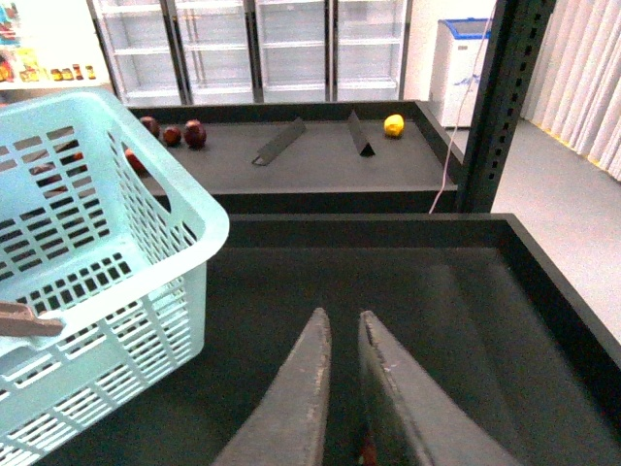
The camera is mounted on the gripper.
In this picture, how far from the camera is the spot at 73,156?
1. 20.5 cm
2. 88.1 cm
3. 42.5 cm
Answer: 3
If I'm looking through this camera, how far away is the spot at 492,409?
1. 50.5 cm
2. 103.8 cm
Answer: 1
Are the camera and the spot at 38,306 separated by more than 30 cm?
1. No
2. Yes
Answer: 2
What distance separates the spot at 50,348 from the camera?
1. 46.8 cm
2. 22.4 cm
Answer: 2
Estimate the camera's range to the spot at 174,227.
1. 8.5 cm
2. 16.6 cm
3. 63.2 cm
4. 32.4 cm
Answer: 4
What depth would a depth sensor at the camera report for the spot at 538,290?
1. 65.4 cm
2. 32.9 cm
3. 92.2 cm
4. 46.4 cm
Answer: 1
